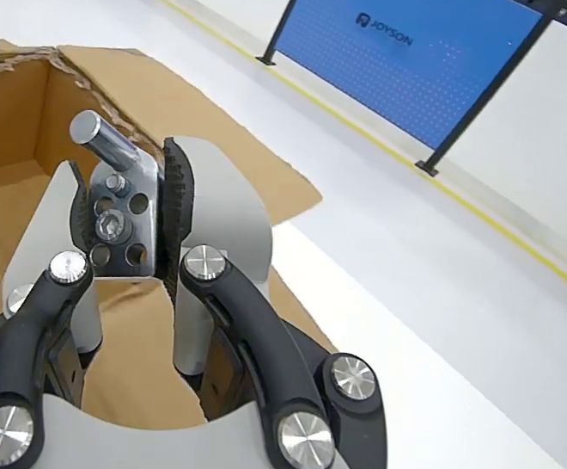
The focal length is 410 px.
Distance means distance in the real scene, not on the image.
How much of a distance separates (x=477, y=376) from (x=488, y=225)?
4.004 feet

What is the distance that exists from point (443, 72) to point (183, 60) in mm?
1635

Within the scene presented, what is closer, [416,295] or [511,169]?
[416,295]

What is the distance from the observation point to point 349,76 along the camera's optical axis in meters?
3.007

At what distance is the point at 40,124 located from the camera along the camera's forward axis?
1.426 feet

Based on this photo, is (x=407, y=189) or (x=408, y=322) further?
(x=407, y=189)

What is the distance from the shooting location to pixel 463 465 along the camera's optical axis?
50.2cm

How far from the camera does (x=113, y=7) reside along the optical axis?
2757 millimetres

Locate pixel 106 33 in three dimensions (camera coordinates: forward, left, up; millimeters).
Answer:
(2413, 1144, 1272)

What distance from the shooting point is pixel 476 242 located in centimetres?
251.2

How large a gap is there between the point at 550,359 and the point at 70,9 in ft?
10.463

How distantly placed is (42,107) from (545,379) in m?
2.067

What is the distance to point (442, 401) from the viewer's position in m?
0.549

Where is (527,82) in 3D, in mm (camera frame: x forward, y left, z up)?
(2576, -1335, 830)

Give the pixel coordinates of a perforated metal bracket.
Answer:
(114, 223)

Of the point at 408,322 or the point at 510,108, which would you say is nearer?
the point at 408,322

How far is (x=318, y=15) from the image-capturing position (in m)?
2.936

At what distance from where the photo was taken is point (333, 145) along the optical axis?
2.606 metres
